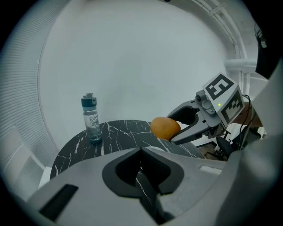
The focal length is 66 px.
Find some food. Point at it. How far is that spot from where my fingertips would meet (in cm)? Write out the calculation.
Where the fingertips would meet: pixel (146, 143), depth ≈ 11.0 cm
Food: pixel (164, 128), depth ≈ 15.5 cm
Ahead = object depth − fingertip depth = 15.5 − 11.0 = 4.5 cm
Right of the fingertips ≈ 4.8 cm
Down from the fingertips ≈ -1.6 cm
Straight-line distance = √(ahead² + right² + down²) = √(4.5² + 4.8² + (-1.6)²) = 6.8 cm
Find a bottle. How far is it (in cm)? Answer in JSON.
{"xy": [90, 116], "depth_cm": 26.2}
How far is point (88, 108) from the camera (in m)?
0.247
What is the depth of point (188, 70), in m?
0.616
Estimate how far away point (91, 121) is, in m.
0.269
